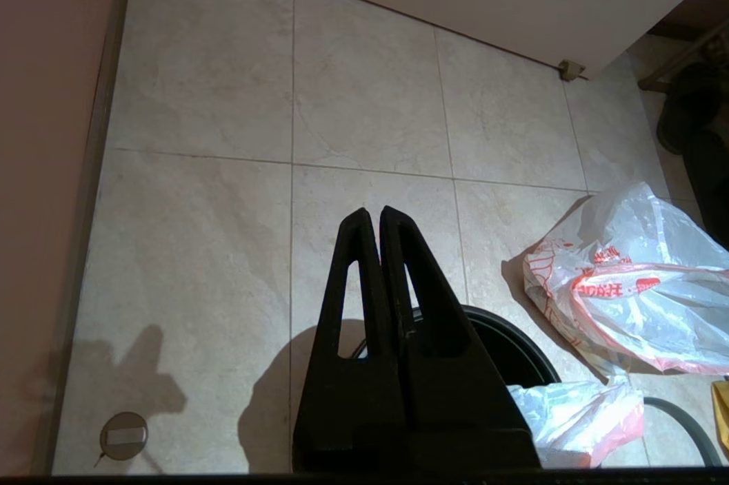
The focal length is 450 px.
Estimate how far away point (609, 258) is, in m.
0.697
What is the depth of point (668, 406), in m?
0.781
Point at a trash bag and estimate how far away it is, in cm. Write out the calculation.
Pixel: (652, 300)
Endpoints: (601, 372), (716, 243)
Size in the image = sqrt((716 - 601)**2 + (372 - 243)**2) = 173 px
Actual size ~ 27.0 cm
Distance = focal length * actual size / size in the image = 450 * 27.0 / 173 = 70.2 cm
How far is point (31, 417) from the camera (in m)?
0.530
